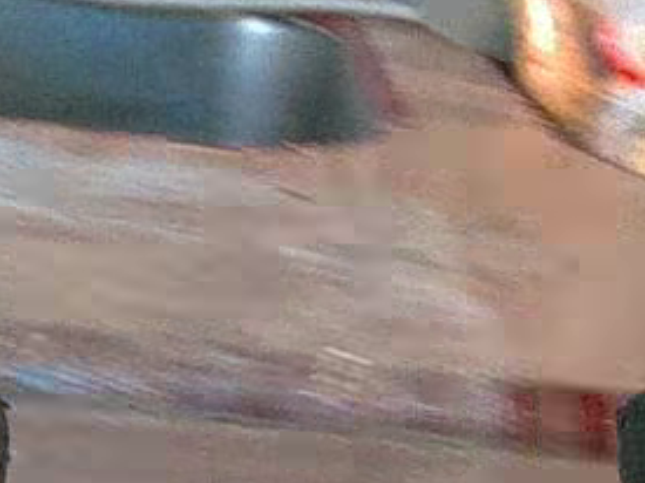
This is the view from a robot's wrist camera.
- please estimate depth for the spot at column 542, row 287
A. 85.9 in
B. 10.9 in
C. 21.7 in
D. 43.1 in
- B
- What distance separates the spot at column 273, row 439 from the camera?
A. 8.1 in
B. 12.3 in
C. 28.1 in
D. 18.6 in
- A
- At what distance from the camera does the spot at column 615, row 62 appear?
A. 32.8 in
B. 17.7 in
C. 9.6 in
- B
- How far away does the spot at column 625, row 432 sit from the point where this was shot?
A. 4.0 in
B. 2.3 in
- A
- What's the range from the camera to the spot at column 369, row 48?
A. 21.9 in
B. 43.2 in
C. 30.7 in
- A
